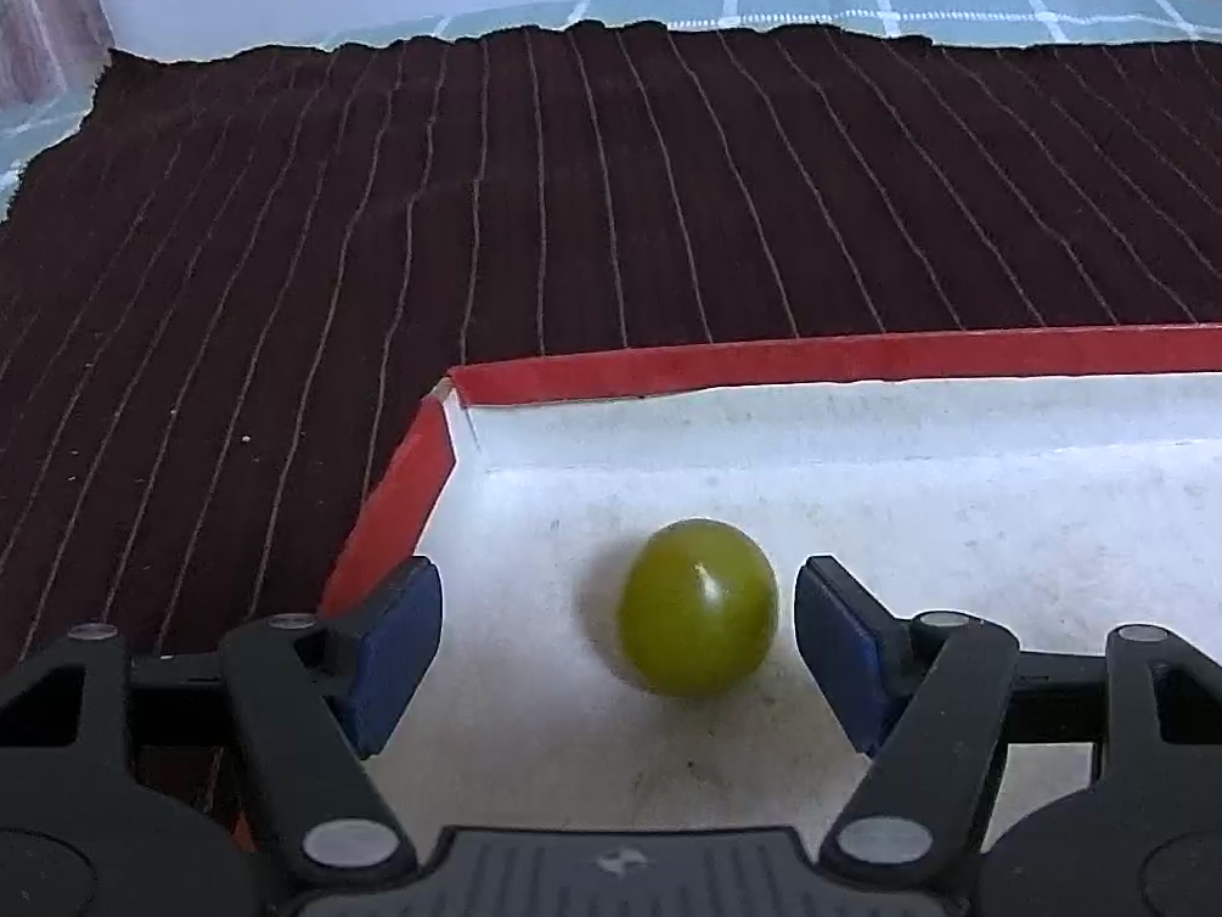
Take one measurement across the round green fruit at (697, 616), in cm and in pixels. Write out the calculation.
Actual size ≈ 3.4 cm
Endpoints: (697, 519), (697, 698)
Apparent size = 698 - 519 = 179 px
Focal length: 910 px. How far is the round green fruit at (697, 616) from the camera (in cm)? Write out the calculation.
Depth = focal length * actual size / apparent size = 910 * 3.4 / 179 = 17.3 cm
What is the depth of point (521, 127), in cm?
38.3
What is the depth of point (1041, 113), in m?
0.338
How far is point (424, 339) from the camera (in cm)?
27.6
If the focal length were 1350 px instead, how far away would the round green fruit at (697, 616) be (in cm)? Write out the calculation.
Depth = focal length * actual size / apparent size = 1350 * 3.4 / 179 = 25.6 cm
